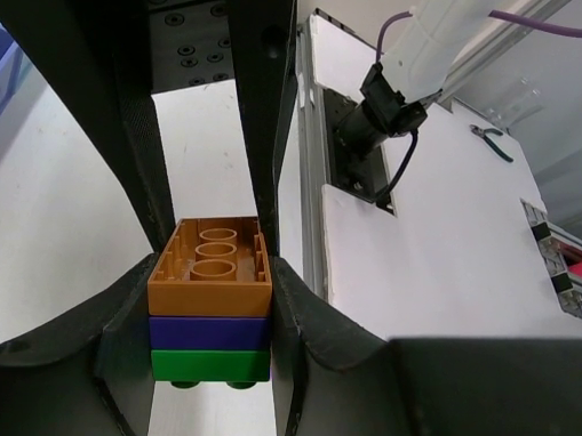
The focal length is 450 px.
Operator: Say the depth of the green brick located at (173, 365). I need it in centimetres. Roughly is fine. Return JSON.
Robot: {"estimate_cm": 12}
Operator: Before I go further, how long is the purple brick located at (173, 332)? I need it in centimetres. Roughly is fine. Return JSON.
Robot: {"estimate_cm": 3}
Operator: Camera-to-purple brick located at (173, 332) range? I need it in centimetres. Roughly is fine. Return JSON.
Robot: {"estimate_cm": 12}
